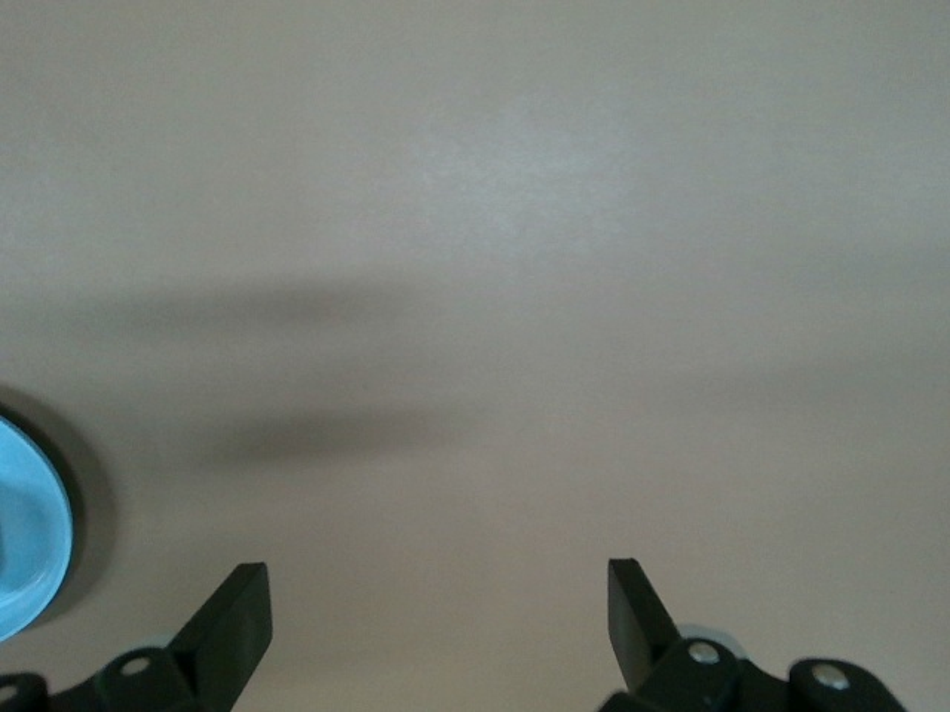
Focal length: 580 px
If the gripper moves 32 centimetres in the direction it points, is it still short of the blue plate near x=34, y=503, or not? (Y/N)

N

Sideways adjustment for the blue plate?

left by 30.3 centimetres

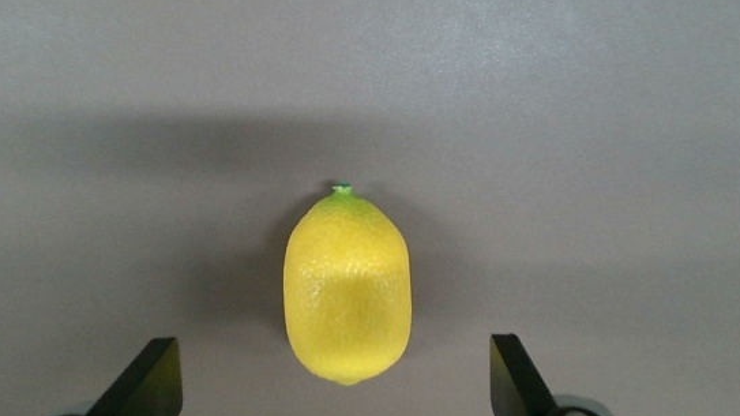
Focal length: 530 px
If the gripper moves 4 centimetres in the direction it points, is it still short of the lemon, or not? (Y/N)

Y

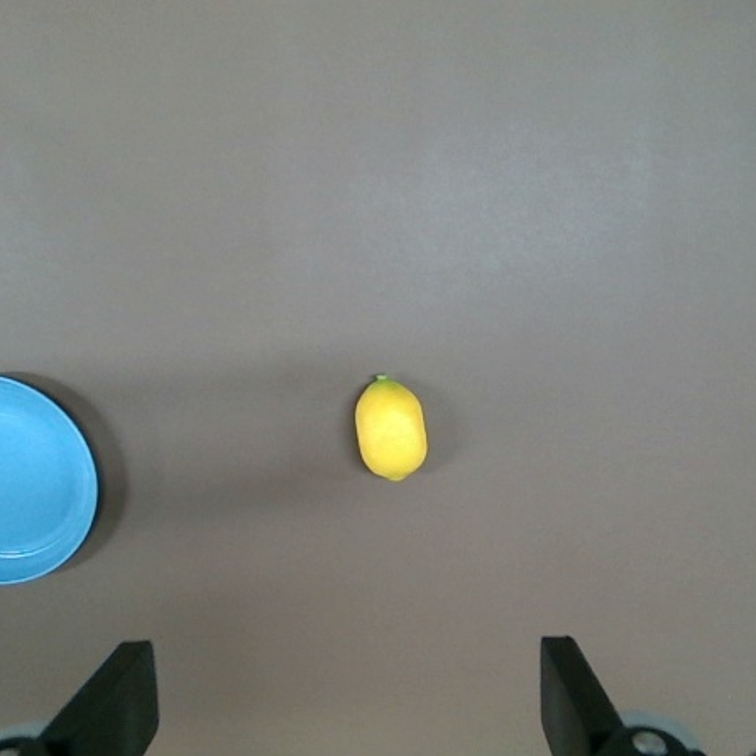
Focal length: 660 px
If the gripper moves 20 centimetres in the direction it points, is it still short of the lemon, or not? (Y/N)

Y

